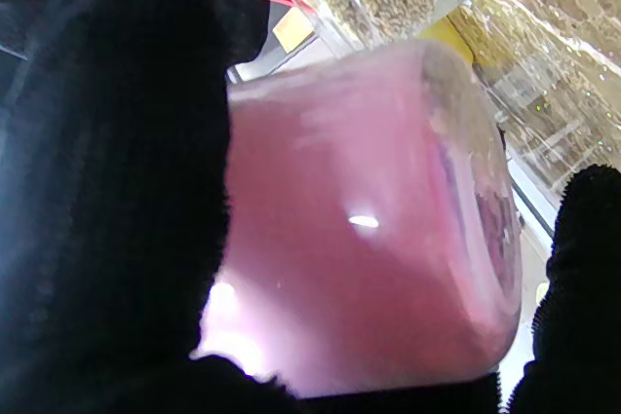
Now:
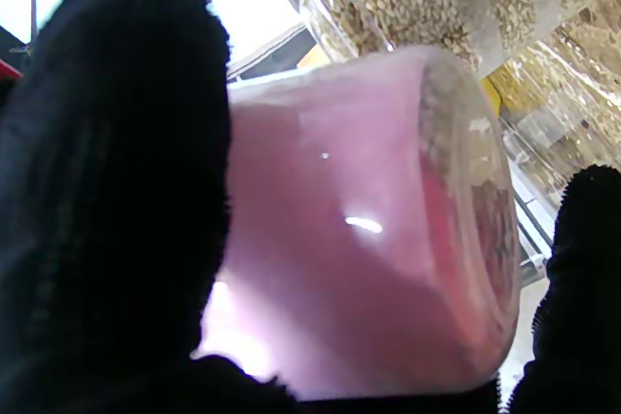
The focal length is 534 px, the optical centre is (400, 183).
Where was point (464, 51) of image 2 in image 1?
out of view
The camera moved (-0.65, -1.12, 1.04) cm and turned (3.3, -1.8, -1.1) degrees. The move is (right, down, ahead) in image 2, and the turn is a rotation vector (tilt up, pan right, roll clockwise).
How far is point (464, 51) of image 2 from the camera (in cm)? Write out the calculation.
Same point in image 1: out of view, so can't triangulate
Estimated depth ~ 14.5 cm
